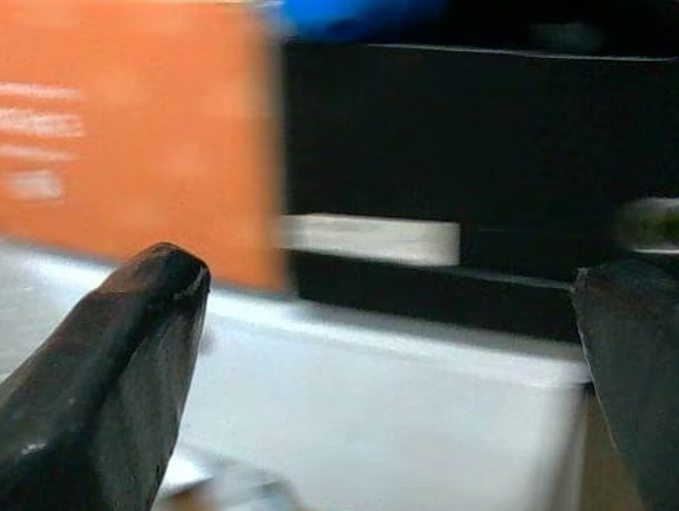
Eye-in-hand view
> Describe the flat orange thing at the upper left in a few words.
An orange panel with pale markings
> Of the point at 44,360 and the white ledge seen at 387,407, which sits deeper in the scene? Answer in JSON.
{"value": "white ledge seen at 387,407"}
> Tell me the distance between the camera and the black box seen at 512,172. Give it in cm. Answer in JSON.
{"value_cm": 20.9}
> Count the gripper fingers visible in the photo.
Two fingers
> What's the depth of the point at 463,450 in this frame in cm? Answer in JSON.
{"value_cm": 29.7}
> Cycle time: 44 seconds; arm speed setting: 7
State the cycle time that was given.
The cycle time is 44 seconds.
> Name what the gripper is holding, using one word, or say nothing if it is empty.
Nothing
